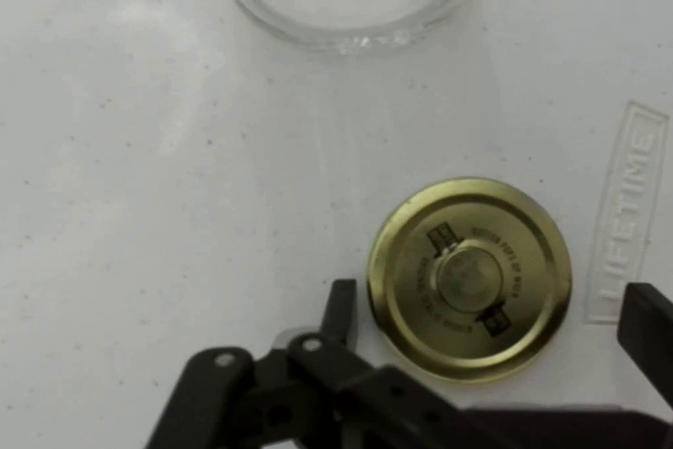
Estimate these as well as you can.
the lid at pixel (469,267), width 2.6 inches
